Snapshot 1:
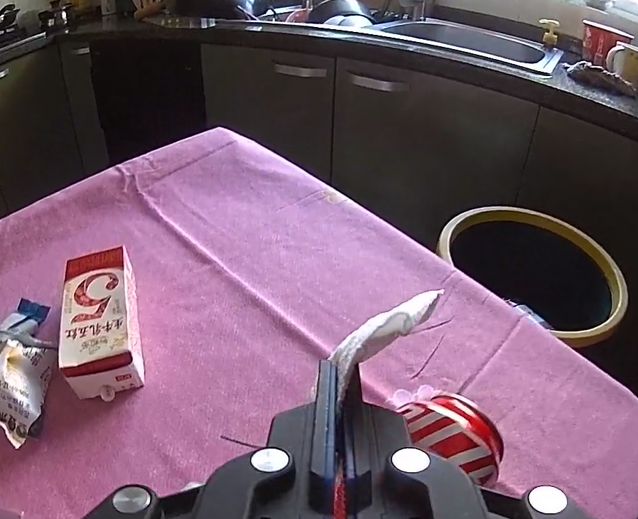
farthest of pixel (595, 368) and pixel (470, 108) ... pixel (470, 108)
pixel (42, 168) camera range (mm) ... 1509
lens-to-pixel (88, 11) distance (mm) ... 1642
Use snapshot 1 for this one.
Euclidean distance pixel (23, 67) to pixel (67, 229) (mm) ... 1411
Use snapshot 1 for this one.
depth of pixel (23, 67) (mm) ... 1260
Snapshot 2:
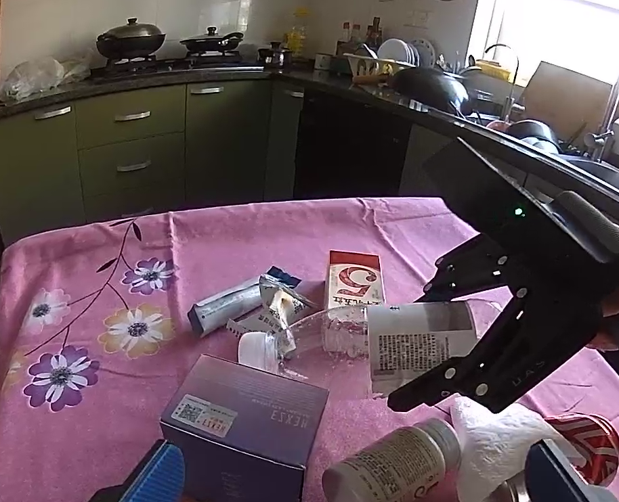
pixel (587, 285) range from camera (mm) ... 180
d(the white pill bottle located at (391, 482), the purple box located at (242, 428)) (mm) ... 87
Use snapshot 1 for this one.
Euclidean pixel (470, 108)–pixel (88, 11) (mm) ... 1909
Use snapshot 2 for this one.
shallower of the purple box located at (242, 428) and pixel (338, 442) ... purple box located at (242, 428)
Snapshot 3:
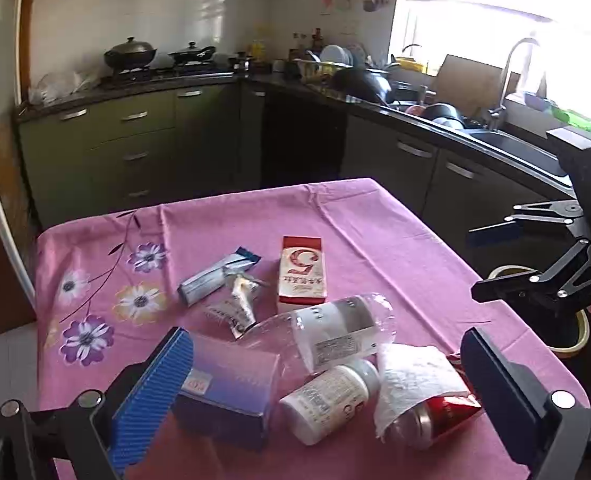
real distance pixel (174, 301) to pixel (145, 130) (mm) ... 1479
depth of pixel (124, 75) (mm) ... 1503
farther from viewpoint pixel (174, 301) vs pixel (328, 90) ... pixel (328, 90)
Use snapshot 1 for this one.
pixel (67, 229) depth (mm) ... 394
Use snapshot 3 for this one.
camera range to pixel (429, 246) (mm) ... 495
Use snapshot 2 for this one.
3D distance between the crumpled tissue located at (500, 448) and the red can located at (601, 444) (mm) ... 81
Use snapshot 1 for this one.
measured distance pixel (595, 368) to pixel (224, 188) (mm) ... 390
